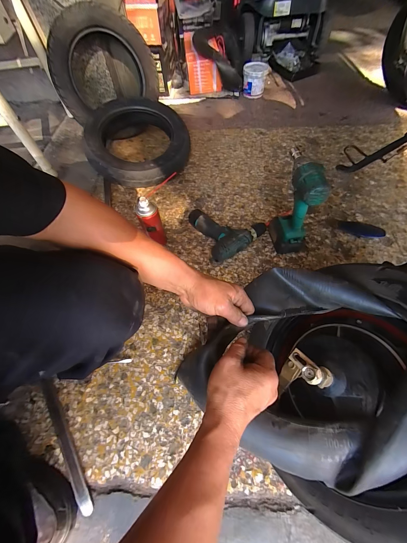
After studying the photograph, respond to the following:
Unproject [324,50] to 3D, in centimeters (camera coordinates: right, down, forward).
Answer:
(67.3, -122.9, 121.7)

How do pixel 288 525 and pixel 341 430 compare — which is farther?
pixel 288 525

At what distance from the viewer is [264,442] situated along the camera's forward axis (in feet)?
0.965

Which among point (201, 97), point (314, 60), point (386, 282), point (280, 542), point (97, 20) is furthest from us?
point (314, 60)

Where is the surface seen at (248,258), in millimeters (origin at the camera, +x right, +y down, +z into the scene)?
(133, -38, 656)

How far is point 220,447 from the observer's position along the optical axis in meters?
0.213

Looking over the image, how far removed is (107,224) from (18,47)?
3.402ft

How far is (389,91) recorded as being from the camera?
101.1 cm

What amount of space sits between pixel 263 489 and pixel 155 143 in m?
1.150

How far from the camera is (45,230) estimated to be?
0.925ft

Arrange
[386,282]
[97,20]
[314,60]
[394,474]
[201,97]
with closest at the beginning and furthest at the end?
[394,474] → [386,282] → [97,20] → [201,97] → [314,60]

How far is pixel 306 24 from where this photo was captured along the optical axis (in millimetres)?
1154

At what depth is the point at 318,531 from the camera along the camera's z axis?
1.248 ft

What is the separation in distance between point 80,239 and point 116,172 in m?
0.550

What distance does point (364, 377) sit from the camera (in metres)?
0.307

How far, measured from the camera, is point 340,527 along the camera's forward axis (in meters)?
0.272

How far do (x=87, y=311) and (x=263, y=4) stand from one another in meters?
1.671

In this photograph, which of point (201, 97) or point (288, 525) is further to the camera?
point (201, 97)

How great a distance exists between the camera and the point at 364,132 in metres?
0.920

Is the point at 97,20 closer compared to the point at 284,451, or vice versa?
the point at 284,451

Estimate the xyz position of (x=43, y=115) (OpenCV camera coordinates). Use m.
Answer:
(-0.707, -0.692, 0.971)

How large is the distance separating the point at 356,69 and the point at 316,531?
6.068 ft

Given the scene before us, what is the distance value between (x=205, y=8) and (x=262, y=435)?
1.761m
